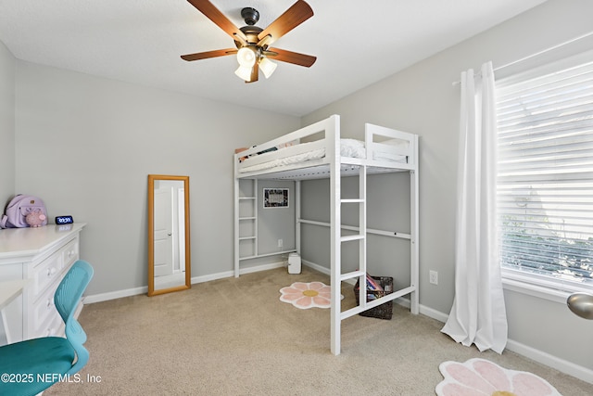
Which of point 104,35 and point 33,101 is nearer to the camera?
point 104,35

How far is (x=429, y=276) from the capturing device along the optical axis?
7.89 feet

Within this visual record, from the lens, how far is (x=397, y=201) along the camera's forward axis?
2684 mm

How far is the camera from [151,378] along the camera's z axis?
1613 mm

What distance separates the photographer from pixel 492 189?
74.1 inches

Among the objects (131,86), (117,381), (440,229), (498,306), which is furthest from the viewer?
(131,86)

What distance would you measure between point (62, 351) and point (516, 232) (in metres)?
2.71

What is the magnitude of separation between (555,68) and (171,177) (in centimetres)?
352

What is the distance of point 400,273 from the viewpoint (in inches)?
105

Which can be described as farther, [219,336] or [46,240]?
[219,336]

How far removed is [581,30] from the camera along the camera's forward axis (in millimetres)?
1587

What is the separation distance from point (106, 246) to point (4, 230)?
2.68 feet

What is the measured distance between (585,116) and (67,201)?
4.24 metres

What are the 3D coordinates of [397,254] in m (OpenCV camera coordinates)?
(1.04, 0.58, 2.70)

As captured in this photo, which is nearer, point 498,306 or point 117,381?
point 117,381

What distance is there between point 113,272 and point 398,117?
3.47 meters

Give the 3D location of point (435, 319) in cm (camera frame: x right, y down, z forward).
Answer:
(124, 108, 233)

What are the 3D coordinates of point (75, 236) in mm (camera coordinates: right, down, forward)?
(-2046, 360, 2422)

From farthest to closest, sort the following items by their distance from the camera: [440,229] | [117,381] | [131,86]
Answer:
[131,86] > [440,229] > [117,381]

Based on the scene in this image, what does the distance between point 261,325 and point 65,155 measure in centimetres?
257

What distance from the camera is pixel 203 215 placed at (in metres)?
3.39

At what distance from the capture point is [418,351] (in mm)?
1873

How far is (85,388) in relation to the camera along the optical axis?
153 centimetres
